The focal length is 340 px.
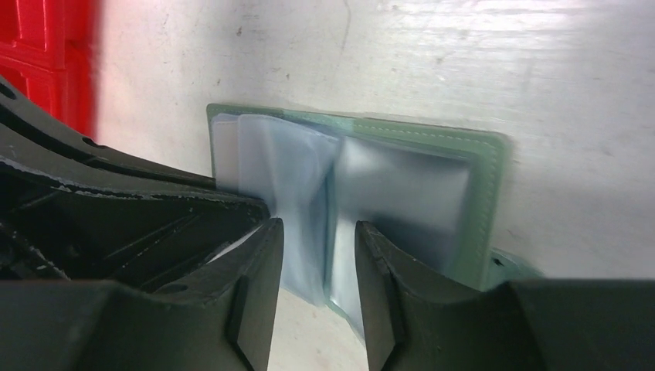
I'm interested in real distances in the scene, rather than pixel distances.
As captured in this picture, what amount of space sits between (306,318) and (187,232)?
0.324 feet

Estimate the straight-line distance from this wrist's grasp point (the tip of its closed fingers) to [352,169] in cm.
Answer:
2.9

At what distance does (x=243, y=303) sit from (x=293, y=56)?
0.380ft

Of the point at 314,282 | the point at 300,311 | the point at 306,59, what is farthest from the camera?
the point at 300,311

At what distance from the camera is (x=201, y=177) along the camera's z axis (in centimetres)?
16.4

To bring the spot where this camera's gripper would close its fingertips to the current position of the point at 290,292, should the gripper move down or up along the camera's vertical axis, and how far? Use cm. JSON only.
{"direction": "down", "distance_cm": 4.9}

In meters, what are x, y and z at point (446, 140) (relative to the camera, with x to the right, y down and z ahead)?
(0.044, -0.016, 0.121)

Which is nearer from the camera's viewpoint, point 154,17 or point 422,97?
point 422,97

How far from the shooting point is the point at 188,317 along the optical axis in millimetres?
45

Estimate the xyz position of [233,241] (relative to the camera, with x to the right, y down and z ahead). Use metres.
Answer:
(-0.045, 0.028, 0.164)

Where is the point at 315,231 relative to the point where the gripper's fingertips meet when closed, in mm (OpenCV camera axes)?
(-2, 5, 16)

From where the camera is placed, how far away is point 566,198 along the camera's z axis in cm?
10.3

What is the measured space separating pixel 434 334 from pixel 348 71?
0.111 m

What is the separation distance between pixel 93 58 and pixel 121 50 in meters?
0.057

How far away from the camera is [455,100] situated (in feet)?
0.378

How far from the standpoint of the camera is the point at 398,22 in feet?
0.391

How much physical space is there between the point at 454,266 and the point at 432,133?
0.053m

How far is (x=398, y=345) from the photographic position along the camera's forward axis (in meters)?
0.065

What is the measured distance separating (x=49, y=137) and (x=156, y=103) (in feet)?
0.411

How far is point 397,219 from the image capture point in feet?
0.467

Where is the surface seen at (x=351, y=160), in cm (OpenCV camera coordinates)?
(1.2, -1.1, 14.8)

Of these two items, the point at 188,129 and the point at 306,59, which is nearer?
the point at 306,59

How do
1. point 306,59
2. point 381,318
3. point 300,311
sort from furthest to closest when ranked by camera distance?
point 300,311 > point 306,59 > point 381,318

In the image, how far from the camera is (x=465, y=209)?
0.405 ft

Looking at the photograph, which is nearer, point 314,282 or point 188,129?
point 314,282

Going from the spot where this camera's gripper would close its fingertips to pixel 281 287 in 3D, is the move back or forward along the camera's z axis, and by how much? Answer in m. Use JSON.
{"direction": "forward", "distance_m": 0.065}

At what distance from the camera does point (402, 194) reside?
13.8cm
